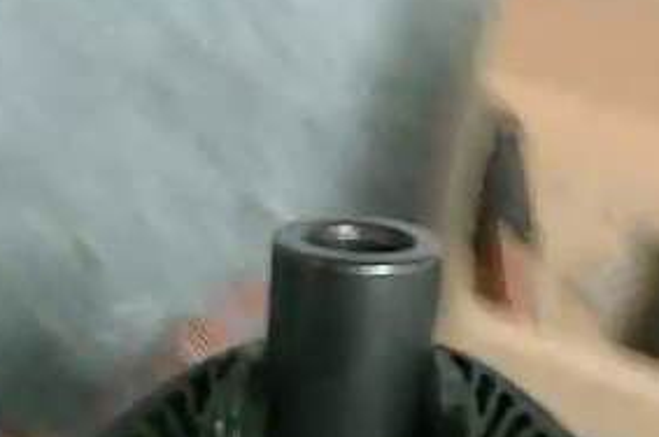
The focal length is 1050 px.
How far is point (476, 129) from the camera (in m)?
0.23
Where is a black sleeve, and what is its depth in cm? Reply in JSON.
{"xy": [350, 380], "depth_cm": 11.3}
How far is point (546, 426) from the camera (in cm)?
11.0
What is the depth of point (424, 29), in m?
0.33
